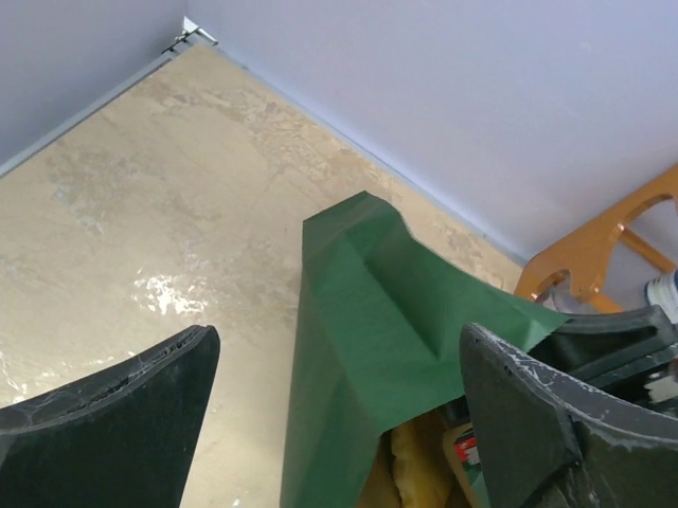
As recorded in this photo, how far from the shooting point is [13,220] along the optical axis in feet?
1.636

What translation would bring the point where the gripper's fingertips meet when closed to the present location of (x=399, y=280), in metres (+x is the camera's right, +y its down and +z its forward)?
(0.032, -0.012, 0.085)

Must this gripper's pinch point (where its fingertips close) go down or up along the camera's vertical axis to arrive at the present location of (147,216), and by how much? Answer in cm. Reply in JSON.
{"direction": "up", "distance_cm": 7.0}

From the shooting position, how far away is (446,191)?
69.8cm

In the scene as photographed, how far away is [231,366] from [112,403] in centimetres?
43.2

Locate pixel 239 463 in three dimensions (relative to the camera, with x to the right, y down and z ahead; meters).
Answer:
(-0.099, 0.211, 0.461)

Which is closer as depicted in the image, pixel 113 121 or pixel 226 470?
pixel 226 470

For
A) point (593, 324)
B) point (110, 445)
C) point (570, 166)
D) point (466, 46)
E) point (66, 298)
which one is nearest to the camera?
point (110, 445)

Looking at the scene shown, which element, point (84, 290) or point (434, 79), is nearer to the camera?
point (84, 290)

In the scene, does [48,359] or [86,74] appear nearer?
[48,359]

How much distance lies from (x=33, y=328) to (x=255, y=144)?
34.6 centimetres

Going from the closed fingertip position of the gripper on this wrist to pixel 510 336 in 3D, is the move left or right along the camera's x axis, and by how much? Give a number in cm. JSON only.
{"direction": "right", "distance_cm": 7.3}

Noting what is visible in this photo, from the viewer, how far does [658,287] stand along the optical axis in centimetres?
51.8

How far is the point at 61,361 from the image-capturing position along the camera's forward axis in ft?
1.487

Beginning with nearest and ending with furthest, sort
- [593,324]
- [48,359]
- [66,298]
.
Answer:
[593,324] → [48,359] → [66,298]

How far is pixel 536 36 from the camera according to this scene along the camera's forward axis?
476 mm

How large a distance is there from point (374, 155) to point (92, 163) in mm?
383

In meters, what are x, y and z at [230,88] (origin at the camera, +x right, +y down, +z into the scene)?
(-0.158, -0.242, 0.675)

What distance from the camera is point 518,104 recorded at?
21.29 inches

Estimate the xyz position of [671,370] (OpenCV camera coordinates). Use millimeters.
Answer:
(118, 42, 155)

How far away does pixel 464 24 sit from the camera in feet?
1.665

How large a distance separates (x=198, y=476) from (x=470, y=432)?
34.4 cm

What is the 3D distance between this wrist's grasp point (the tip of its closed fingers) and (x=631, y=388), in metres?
0.114

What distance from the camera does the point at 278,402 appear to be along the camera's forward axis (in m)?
0.497

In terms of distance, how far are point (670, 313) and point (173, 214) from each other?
1.960 ft

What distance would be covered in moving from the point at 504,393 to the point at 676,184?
49.9 centimetres

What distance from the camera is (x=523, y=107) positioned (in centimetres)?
53.9
